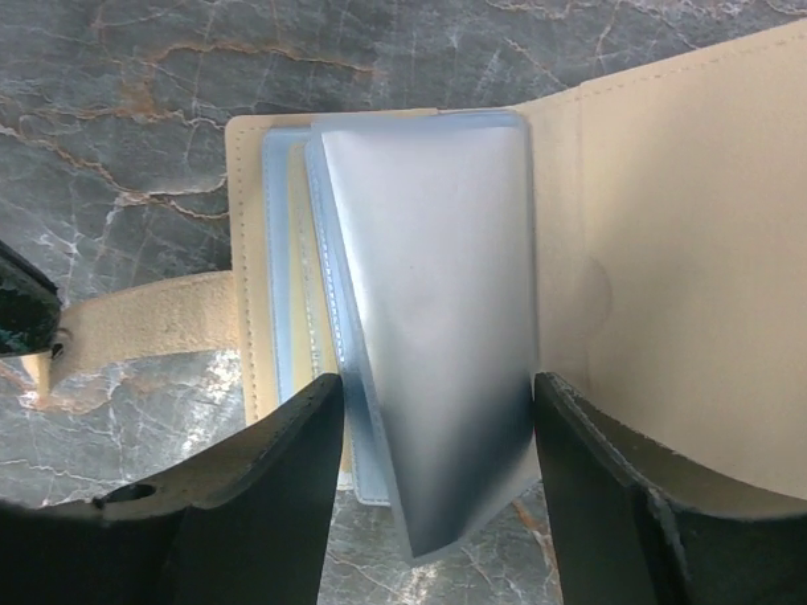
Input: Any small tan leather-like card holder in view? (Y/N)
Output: Y
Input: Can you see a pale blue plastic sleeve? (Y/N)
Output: Y
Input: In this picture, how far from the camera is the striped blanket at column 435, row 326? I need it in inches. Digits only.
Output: Not in view
